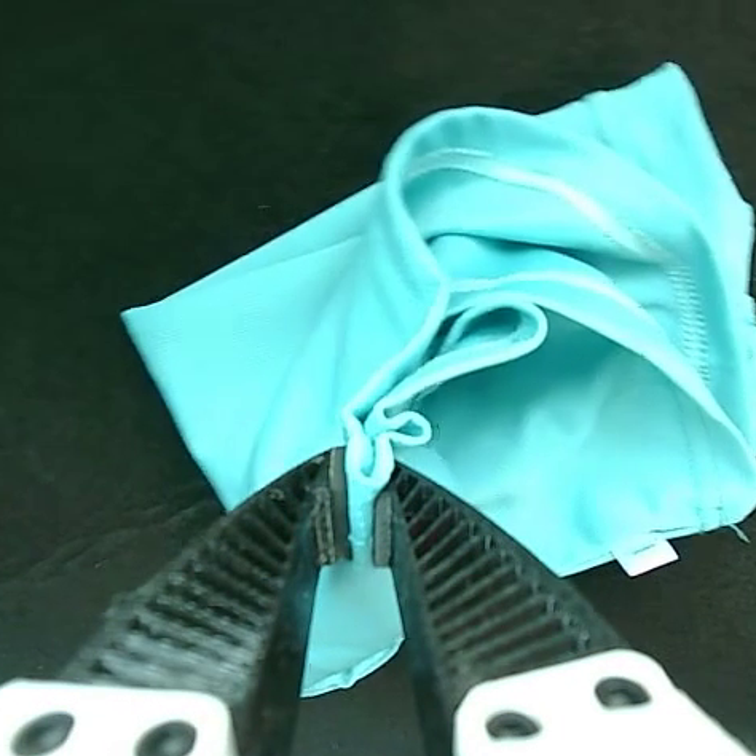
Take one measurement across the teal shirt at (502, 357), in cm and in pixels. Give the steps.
Physical size ≈ 15.5 cm
Edge pixels: (220, 495), (751, 237)
Apparent size = √((751 - 220)² + (495 - 237)²) = 590 px
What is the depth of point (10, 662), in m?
0.235
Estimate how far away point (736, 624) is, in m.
0.229
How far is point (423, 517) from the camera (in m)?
0.116
